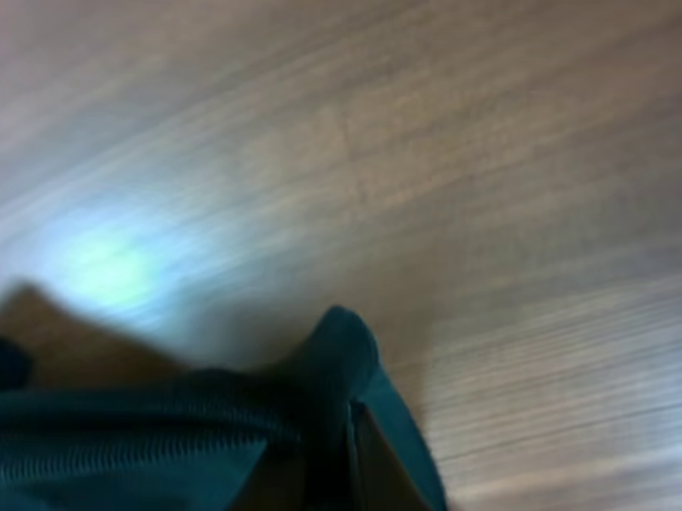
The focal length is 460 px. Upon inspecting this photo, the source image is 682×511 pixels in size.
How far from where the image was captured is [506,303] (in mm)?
352

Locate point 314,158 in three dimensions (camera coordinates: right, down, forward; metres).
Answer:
(-0.022, -0.083, 0.393)

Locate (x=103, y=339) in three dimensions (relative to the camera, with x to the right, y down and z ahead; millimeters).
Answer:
(-238, 84, 456)

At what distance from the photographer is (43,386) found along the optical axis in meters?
0.48

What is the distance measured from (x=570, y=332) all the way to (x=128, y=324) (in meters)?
0.39

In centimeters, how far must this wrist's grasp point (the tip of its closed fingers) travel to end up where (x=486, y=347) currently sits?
28.8

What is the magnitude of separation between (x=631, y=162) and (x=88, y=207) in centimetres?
47.9

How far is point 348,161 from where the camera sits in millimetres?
384

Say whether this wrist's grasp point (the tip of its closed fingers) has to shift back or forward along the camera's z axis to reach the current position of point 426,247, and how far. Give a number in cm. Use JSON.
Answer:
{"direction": "forward", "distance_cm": 27.3}

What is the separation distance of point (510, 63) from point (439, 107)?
61mm

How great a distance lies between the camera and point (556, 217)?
342 millimetres

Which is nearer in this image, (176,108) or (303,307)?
(303,307)

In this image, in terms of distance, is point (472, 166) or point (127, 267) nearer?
point (472, 166)

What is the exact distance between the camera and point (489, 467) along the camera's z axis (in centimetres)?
35.8

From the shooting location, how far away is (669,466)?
1.064 ft

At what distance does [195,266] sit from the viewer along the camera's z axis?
0.43 m

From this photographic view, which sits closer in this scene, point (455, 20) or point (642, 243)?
point (642, 243)

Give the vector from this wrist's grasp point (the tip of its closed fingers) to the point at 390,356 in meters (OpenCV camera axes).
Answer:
(0.041, 0.048, 0.282)

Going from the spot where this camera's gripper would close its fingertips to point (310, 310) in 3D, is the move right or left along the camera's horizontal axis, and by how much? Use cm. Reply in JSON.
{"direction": "left", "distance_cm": 2.5}

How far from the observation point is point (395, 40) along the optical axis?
1.221 feet

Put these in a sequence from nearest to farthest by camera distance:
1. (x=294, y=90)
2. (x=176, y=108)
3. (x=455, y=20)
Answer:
(x=455, y=20), (x=294, y=90), (x=176, y=108)

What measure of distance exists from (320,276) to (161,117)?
0.22 m

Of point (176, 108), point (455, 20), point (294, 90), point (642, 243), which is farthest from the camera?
point (176, 108)

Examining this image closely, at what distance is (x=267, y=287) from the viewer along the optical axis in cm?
40.6

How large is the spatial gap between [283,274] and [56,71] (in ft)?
1.07

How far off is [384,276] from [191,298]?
0.601 feet

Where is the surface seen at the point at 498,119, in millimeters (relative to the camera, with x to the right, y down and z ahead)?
(120, -104, 352)
